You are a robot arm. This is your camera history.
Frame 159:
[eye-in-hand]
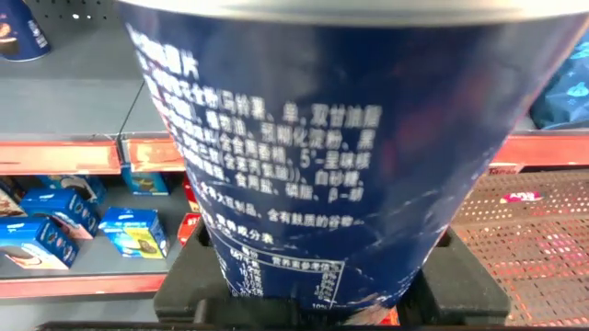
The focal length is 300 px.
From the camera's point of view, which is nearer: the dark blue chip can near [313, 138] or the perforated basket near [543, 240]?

the dark blue chip can

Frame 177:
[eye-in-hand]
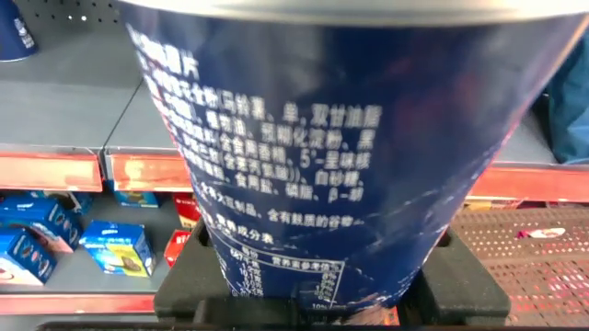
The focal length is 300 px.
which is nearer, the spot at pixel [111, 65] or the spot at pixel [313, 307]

the spot at pixel [313, 307]

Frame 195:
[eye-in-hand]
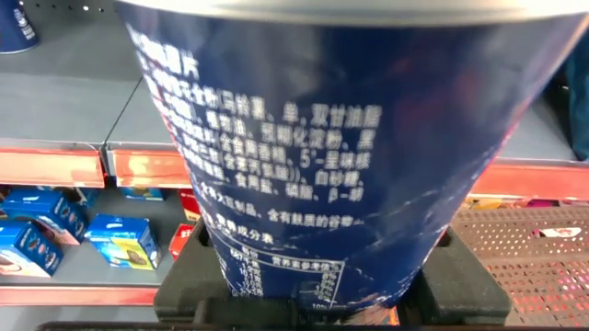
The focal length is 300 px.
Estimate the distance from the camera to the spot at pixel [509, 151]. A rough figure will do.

about 0.34 m

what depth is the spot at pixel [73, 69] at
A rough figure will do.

about 0.38 m

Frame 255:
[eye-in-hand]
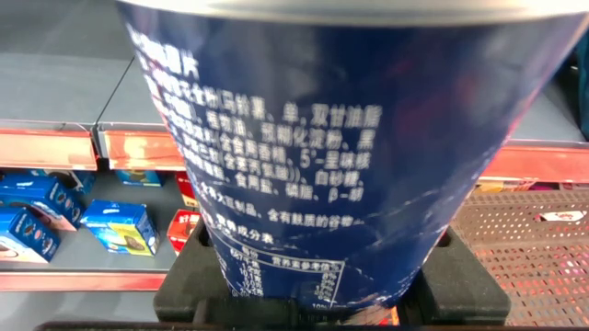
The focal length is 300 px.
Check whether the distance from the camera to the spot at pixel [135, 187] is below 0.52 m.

no

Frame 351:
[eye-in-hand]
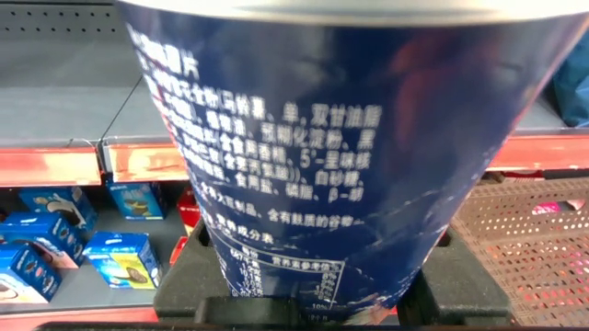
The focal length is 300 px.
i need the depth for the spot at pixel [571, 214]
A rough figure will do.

about 0.40 m

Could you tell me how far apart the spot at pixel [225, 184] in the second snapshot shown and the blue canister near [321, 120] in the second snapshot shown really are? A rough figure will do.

about 0.02 m

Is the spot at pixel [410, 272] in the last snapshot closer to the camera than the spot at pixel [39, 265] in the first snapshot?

yes

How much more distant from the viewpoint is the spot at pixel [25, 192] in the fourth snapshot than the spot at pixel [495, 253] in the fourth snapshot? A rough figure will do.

about 0.12 m

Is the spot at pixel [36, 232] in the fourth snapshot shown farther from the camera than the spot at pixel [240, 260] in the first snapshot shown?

yes

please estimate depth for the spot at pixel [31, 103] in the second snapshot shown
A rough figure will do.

about 0.35 m

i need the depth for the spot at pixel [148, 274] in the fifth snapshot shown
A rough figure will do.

about 0.54 m

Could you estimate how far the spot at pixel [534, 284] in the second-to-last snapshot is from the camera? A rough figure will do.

about 0.37 m

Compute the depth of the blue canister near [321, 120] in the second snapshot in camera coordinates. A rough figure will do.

about 0.04 m

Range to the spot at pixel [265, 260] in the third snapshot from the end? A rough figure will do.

about 0.06 m

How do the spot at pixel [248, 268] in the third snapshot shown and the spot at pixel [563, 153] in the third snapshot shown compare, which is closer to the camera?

the spot at pixel [248, 268] in the third snapshot shown

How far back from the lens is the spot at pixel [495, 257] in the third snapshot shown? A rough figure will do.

about 0.41 m

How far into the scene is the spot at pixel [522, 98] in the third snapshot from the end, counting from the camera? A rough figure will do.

about 0.04 m

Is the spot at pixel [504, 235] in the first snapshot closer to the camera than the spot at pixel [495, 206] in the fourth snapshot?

no

